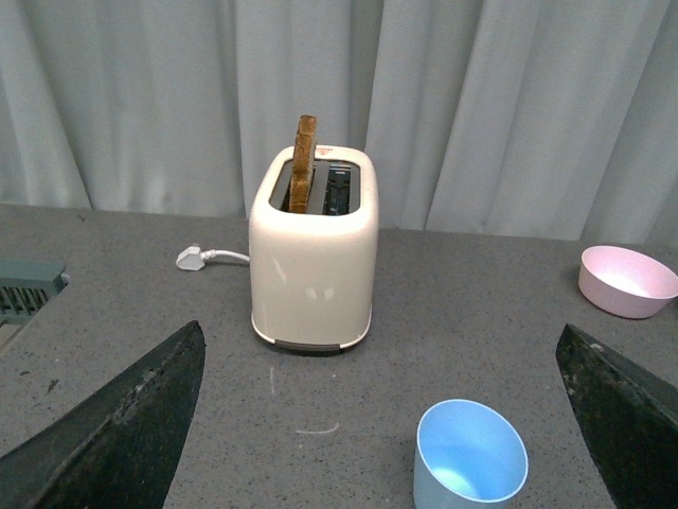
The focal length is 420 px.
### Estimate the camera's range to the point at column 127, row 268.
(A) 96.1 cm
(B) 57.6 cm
B

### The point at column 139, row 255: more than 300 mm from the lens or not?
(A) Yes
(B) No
A

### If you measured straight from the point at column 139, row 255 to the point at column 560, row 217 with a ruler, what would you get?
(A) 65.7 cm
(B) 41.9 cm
A

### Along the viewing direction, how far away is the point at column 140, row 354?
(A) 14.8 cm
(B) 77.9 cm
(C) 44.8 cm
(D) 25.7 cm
C

